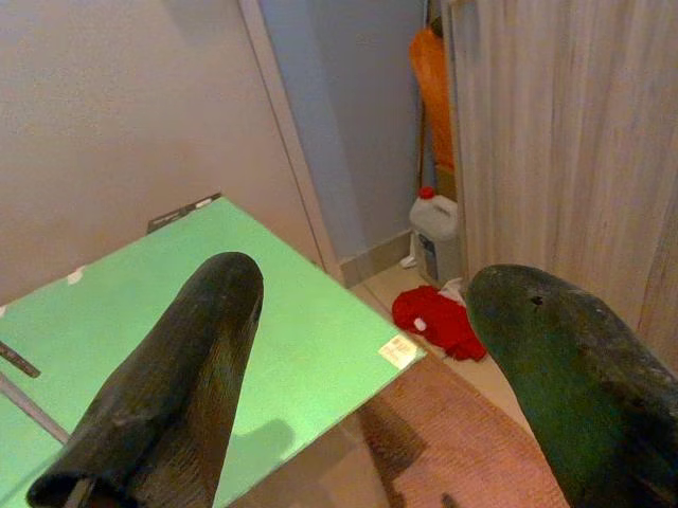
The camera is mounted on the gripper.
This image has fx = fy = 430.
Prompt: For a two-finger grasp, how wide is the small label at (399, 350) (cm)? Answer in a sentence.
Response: The physical width of the small label at (399, 350) comes out to 2.9 centimeters.

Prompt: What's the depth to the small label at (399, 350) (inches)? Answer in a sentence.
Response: The small label at (399, 350) is at a depth of 14.6 inches.

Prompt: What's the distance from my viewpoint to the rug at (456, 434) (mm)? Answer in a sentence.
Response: The rug at (456, 434) appears at a camera distance of 880 millimeters.

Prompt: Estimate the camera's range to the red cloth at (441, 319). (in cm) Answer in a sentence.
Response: The depth of the red cloth at (441, 319) is 107.9 centimeters.

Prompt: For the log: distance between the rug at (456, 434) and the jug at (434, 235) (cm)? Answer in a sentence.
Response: Measured in 3D, the distance from the rug at (456, 434) to the jug at (434, 235) is 45.5 centimeters.

